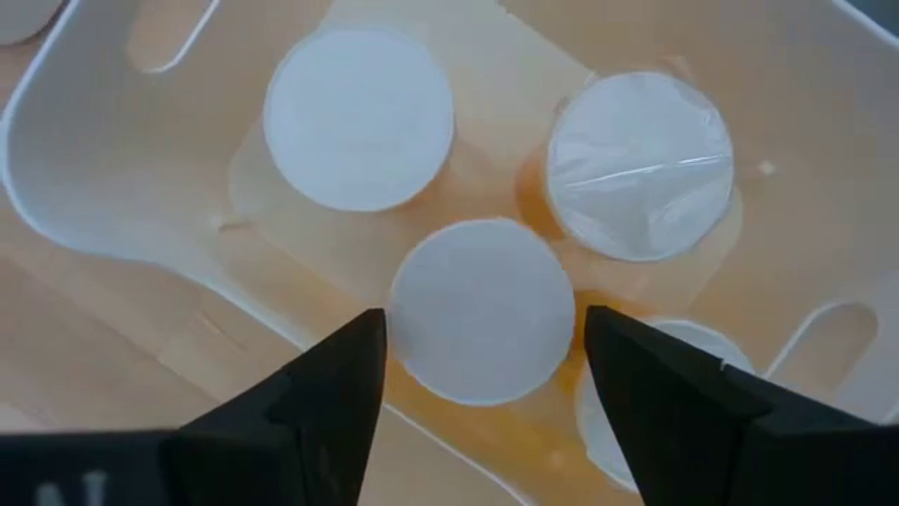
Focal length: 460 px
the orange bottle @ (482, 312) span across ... 4 cm
